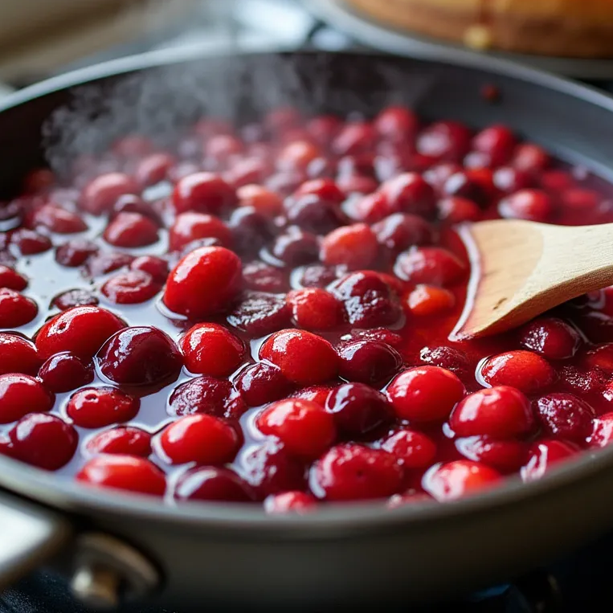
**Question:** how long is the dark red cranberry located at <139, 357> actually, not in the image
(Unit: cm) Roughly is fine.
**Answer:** 2 cm or so.

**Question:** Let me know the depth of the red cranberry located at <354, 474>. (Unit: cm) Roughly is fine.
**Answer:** That's 30 cm.

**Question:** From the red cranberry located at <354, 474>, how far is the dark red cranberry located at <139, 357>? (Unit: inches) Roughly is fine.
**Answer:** Somewhere around 2 in.

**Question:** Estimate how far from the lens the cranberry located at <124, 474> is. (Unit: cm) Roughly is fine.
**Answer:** Roughly 29 cm from the viewpoint.

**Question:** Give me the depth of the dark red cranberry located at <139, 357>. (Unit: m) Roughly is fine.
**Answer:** I'd say 0.33 m.

